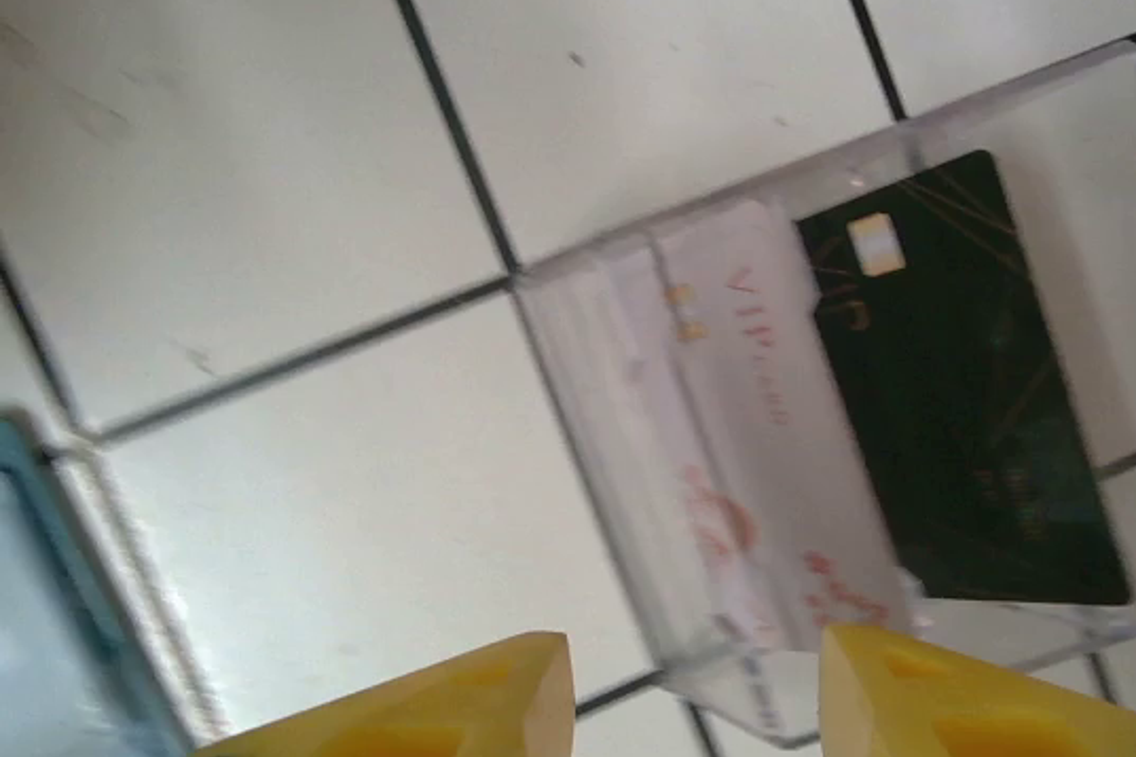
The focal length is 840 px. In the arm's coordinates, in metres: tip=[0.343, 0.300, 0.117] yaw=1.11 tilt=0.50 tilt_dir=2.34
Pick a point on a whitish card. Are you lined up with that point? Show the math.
Whitish card: at (741, 419)
Spot straight below the gripper: (611, 515)
Offset right in the picture ~ 0.023 m
Offset up in the picture ~ 0.024 m
Picture right, in the arm's axes = (cos(yaw), sin(yaw)) = (cos(1.11), sin(1.11)) = (0.445, 0.896)
Picture up, in the arm's axes = (-sin(yaw), cos(yaw)) = (-0.896, 0.445)
Move = offset right * picture right + offset up * picture up = 0.023 * (0.445, 0.896) + 0.024 * (-0.896, 0.445) = (-0.011, 0.031) m
Target = tip + move = (0.343, 0.300) + (-0.011, 0.031) = (0.332, 0.331) m
Length of the move = sqrt((-0.011)**2 + 0.031**2) = 0.033 m
Lined up (within 0.02 m)? 0.033 >= 0.02, so no
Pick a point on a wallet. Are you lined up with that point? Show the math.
Wallet: at (39, 631)
Spot straight below the gripper: (611, 515)
Offset right in the picture ~ -0.119 m
Offset up in the picture ~ -0.018 m
Picture right, in the arm's axes = (cos(yaw), sin(yaw)) = (cos(1.11), sin(1.11)) = (0.445, 0.896)
Picture up, in the arm's axes = (-sin(yaw), cos(yaw)) = (-0.896, 0.445)
Move = offset right * picture right + offset up * picture up = -0.119 * (0.445, 0.896) + (-0.018) * (-0.896, 0.445) = (-0.037, -0.115) m
Target = tip + move = (0.343, 0.300) + (-0.037, -0.115) = (0.306, 0.185) m
Length of the move = sqrt((-0.037)**2 + (-0.115)**2) = 0.121 m
Lined up (within 0.02 m)? 0.121 >= 0.02, so no
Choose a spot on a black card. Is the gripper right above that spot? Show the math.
Black card: at (963, 398)
Spot straight below the gripper: (611, 515)
Offset right in the picture ~ 0.065 m
Offset up in the picture ~ 0.027 m
Picture right, in the arm's axes = (cos(yaw), sin(yaw)) = (cos(1.11), sin(1.11)) = (0.445, 0.896)
Picture up, in the arm's axes = (-sin(yaw), cos(yaw)) = (-0.896, 0.445)
Move = offset right * picture right + offset up * picture up = 0.065 * (0.445, 0.896) + 0.027 * (-0.896, 0.445) = (0.005, 0.070) m
Target = tip + move = (0.343, 0.300) + (0.005, 0.070) = (0.348, 0.370) m
Length of the move = sqrt(0.005**2 + 0.070**2) = 0.070 m
Lined up (within 0.02 m)? 0.070 >= 0.02, so no
